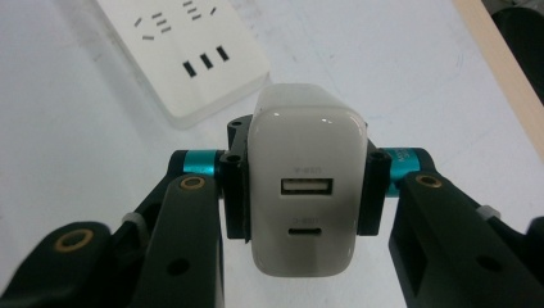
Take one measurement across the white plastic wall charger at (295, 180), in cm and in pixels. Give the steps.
Physical size ≈ 3.4 cm
Opposite edges: (249, 180), (362, 180)
Size in the image = 362 - 249 = 113 px
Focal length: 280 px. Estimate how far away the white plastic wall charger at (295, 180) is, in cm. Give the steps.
Distance = focal length × physical size / size in the image = 280 × 3.4 / 113 = 8.4 cm
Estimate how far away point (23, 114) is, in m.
0.19
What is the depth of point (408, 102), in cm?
28.6
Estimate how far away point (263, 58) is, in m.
0.22
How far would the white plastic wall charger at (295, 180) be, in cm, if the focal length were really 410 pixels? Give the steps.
Distance = focal length × physical size / size in the image = 410 × 3.4 / 113 = 12.3 cm
